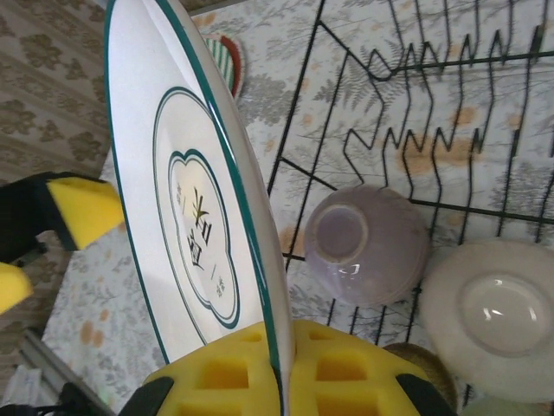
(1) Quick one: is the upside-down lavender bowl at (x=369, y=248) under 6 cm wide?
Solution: No.
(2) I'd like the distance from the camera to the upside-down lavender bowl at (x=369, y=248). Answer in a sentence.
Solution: In camera coordinates, the upside-down lavender bowl at (x=369, y=248) has a depth of 26.2 cm.
